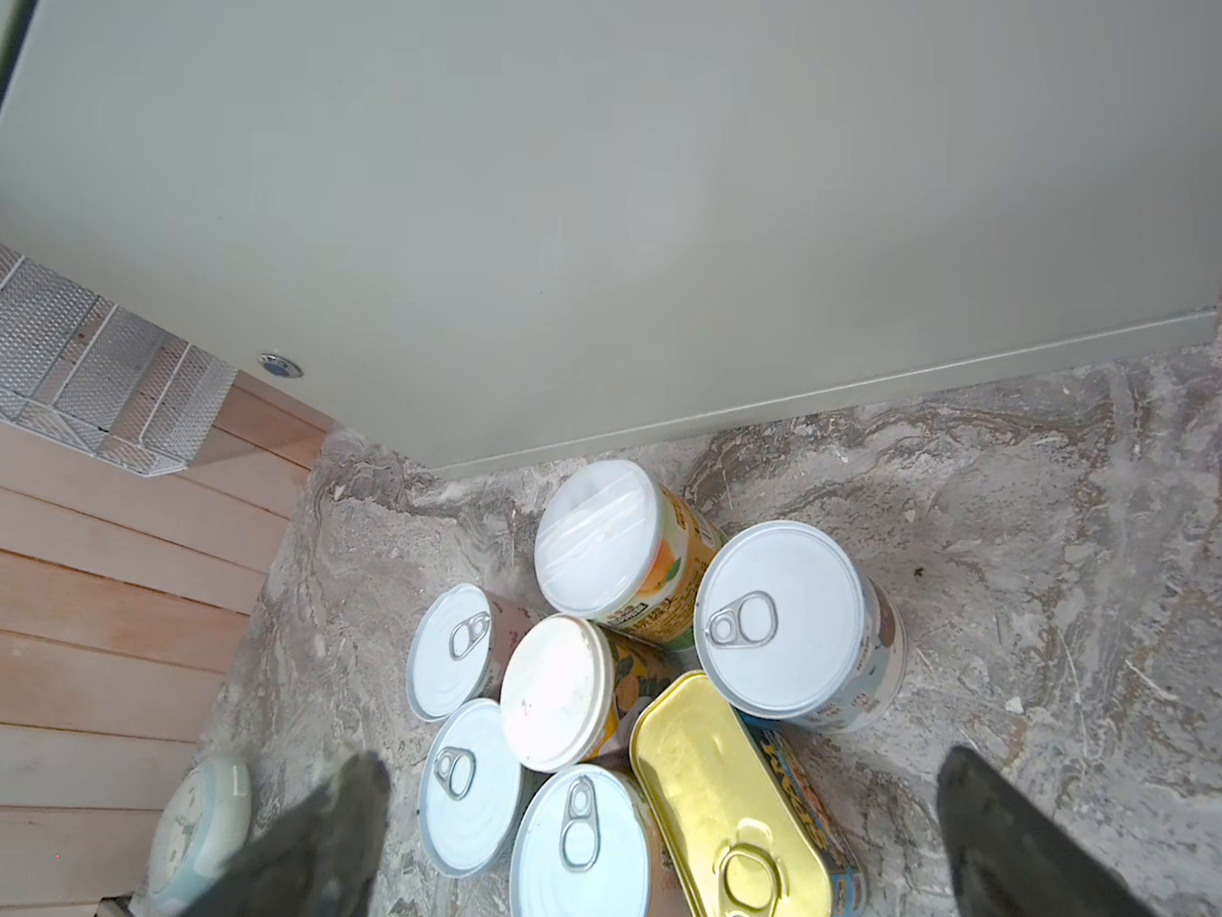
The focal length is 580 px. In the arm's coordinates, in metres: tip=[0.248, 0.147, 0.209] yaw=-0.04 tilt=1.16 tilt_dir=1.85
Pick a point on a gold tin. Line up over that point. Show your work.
Gold tin: at (769, 874)
Where the gripper would land: (943, 825)
Offset right in the image ≈ -0.051 m
Offset up in the image ≈ -0.014 m
Image right, in the arm's axes = (cos(yaw), sin(yaw)) = (cos(-0.04), sin(-0.04)) = (0.999, -0.040)
Image up, in the arm's axes = (-sin(yaw), cos(yaw)) = (0.040, 0.999)
Move = offset right · image right + offset up · image up = -0.051 · (0.999, -0.040) + (-0.014) · (0.040, 0.999) = (-0.052, -0.012) m
Goal = tip + move = (0.248, 0.147) + (-0.052, -0.012) = (0.196, 0.135) m
Length of the move = √((-0.052)² + (-0.012)²) = 0.053 m
Lined up before the move (within 0.02 m)? 0.053 ≥ 0.02, so no
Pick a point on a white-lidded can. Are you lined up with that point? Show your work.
White-lidded can: at (798, 623)
Where the gripper would land: (943, 825)
Offset right in the image ≈ -0.025 m
Offset up in the image ≈ 0.064 m
Image right, in the arm's axes = (cos(yaw), sin(yaw)) = (cos(-0.04), sin(-0.04)) = (0.999, -0.040)
Image up, in the arm's axes = (-sin(yaw), cos(yaw)) = (0.040, 0.999)
Move = offset right · image right + offset up · image up = -0.025 · (0.999, -0.040) + 0.064 · (0.040, 0.999) = (-0.022, 0.065) m
Goal = tip + move = (0.248, 0.147) + (-0.022, 0.065) = (0.226, 0.212) m
Length of the move = √((-0.022)² + 0.065²) = 0.069 m
Lined up (within 0.02 m)? 0.069 ≥ 0.02, so no
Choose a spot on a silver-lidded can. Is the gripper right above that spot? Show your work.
Silver-lidded can: at (480, 787)
Where the gripper would land: (943, 825)
Offset right in the image ≈ -0.200 m
Offset up in the image ≈ 0.020 m
Image right, in the arm's axes = (cos(yaw), sin(yaw)) = (cos(-0.04), sin(-0.04)) = (0.999, -0.040)
Image up, in the arm's axes = (-sin(yaw), cos(yaw)) = (0.040, 0.999)
Move = offset right · image right + offset up · image up = -0.200 · (0.999, -0.040) + 0.020 · (0.040, 0.999) = (-0.199, 0.028) m
Goal = tip + move = (0.248, 0.147) + (-0.199, 0.028) = (0.049, 0.175) m
Length of the move = √((-0.199)² + 0.028²) = 0.201 m
Lined up (within 0.02 m)? 0.201 ≥ 0.02, so no
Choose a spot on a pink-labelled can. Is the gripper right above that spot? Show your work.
Pink-labelled can: at (473, 627)
Where the gripper would land: (943, 825)
Offset right in the image ≈ -0.223 m
Offset up in the image ≈ 0.099 m
Image right, in the arm's axes = (cos(yaw), sin(yaw)) = (cos(-0.04), sin(-0.04)) = (0.999, -0.040)
Image up, in the arm's axes = (-sin(yaw), cos(yaw)) = (0.040, 0.999)
Move = offset right · image right + offset up · image up = -0.223 · (0.999, -0.040) + 0.099 · (0.040, 0.999) = (-0.219, 0.108) m
Goal = tip + move = (0.248, 0.147) + (-0.219, 0.108) = (0.029, 0.255) m
Length of the move = √((-0.219)² + 0.108²) = 0.244 m
Lined up (within 0.02 m)? 0.244 ≥ 0.02, so no
